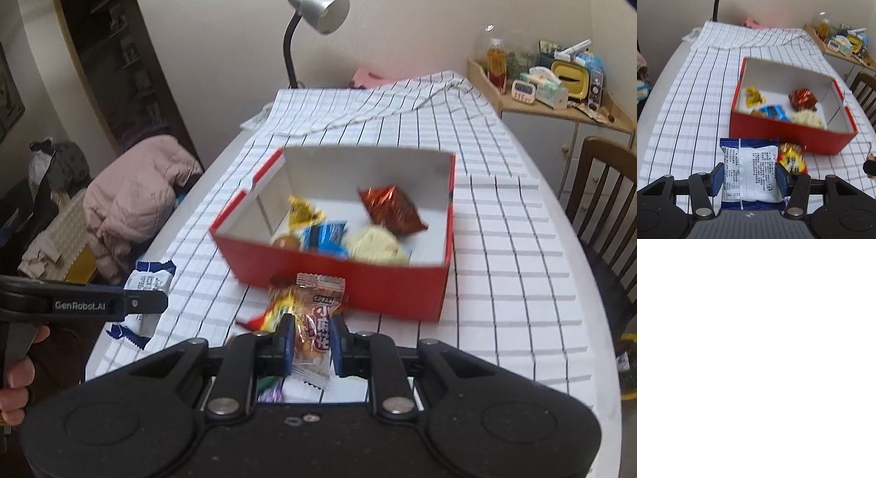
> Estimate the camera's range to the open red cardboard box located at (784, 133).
30.6cm
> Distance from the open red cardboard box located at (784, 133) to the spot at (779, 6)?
100.1cm
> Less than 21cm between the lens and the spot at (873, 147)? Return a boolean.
false
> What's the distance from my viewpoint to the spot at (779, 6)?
86.6cm
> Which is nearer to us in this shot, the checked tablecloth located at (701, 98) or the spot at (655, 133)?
the spot at (655, 133)
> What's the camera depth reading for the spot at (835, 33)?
94.9cm
